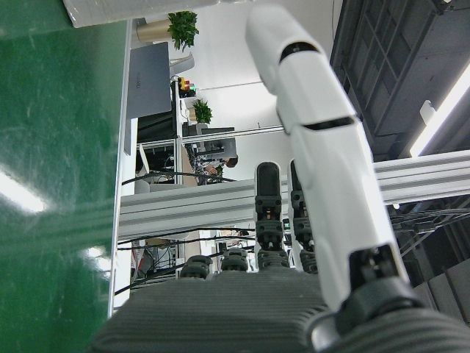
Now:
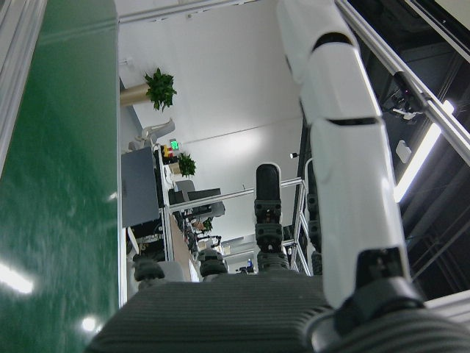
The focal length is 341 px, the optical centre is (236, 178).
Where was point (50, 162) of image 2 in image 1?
out of view
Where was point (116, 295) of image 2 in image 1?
[119, 79]
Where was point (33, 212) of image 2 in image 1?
out of view
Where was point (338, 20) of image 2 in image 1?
moved
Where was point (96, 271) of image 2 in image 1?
[99, 28]
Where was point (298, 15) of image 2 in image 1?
moved
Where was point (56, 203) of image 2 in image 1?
out of view
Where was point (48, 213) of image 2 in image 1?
out of view
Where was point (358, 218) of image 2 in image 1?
moved
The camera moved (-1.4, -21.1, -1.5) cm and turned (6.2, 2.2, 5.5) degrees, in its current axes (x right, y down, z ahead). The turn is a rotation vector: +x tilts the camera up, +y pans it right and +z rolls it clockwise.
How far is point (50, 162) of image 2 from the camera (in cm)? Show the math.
In image 1: out of view, so can't triangulate
Estimated depth: about 34.2 cm
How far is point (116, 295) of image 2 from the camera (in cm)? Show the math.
In image 1: (119, 79)
Lens distortion: small
With the camera's turn undone = (119, 79) rotated by (-6.2, -2.2, -5.5) degrees = (100, 129)
Parallax in y = 129 - 295 = -166 px
Pixels from centre = 129 - 178 = -49 px
Depth = (focal length * move down - pixels from centre * move ahead) / parallax = (341 * (-21.1) - (-49) * (-1.5)) / (-166) = (-7195.1 - 73.5) / (-166) = -7268.6 / (-166) = 43.8 cm
